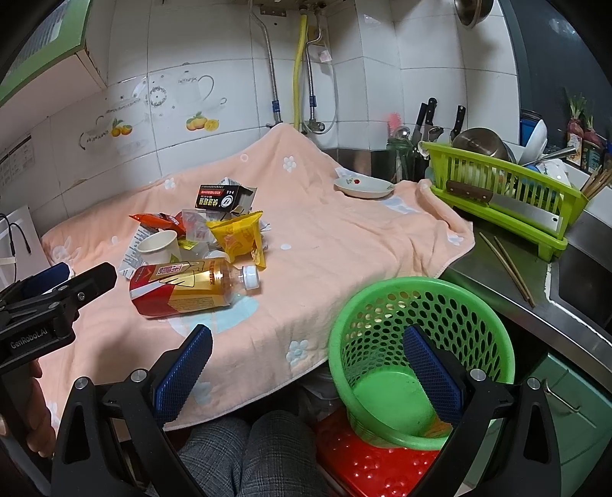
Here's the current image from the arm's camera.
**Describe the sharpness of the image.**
Mostly sharp and clear.

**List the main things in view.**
A bottle, a paper cup, snack wrappers, a small box, a plate, a cloth, two baskets or racks, knives, chopsticks and gripper jaws are in view.

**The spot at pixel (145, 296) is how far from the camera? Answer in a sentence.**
Its depth is about 9.9 inches.

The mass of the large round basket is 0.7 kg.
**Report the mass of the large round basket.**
0.7 kg

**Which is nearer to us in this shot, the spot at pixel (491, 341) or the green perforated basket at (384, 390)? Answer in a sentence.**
The spot at pixel (491, 341) is closer to the camera.

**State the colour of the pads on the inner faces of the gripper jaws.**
The gripper pads are dark blue.

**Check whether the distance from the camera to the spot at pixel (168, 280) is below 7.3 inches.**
No.

